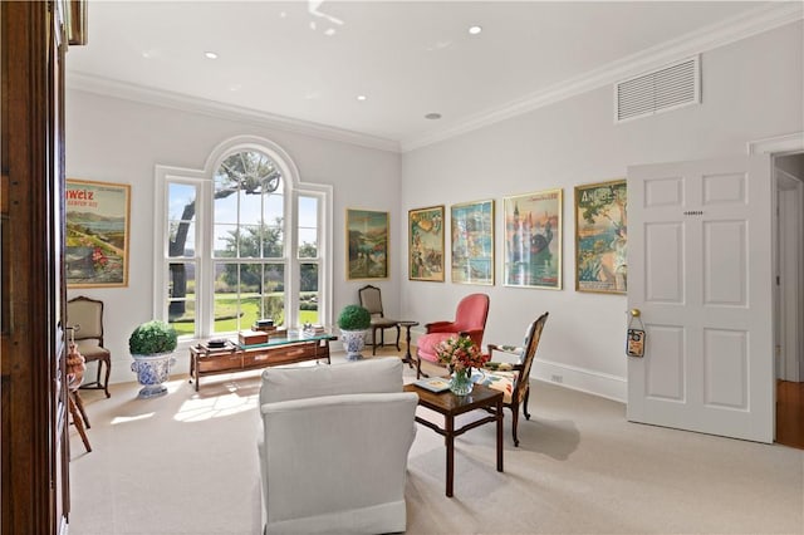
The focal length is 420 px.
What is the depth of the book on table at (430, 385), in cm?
297.5
